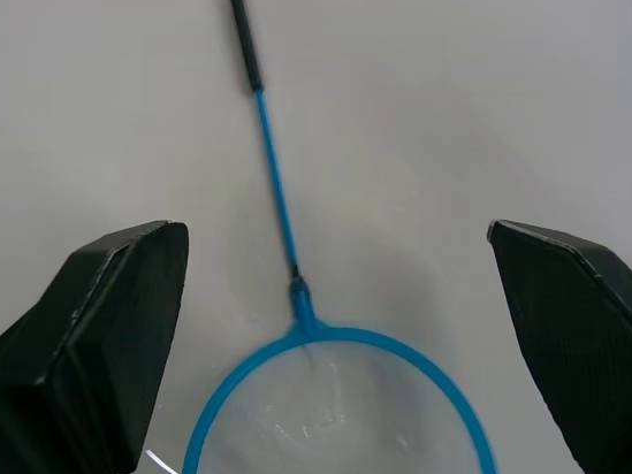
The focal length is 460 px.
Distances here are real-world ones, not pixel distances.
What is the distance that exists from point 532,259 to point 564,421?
0.091 feet

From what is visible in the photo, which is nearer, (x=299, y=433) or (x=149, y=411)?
(x=149, y=411)

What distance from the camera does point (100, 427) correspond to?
2.50 inches

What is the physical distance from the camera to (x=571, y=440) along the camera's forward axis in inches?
2.82

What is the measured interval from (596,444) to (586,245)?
1.19 inches

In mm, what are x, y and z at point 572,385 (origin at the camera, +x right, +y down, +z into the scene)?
(41, 24, 72)

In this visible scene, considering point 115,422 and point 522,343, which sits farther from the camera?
point 522,343

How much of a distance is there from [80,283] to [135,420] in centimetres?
2.3

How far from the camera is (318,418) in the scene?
4.92 inches

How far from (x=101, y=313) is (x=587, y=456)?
75mm

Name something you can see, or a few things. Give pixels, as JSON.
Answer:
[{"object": "net", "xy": [299, 341]}]

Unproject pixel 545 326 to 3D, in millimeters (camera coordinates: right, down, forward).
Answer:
(40, 16, 79)

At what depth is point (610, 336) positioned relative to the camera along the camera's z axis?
6.4cm

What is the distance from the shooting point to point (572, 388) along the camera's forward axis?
0.235 ft

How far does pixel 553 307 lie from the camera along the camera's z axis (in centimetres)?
7.6

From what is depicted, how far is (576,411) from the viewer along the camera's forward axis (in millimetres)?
71

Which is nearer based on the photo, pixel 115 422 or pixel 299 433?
pixel 115 422

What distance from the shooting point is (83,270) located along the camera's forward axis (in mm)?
66
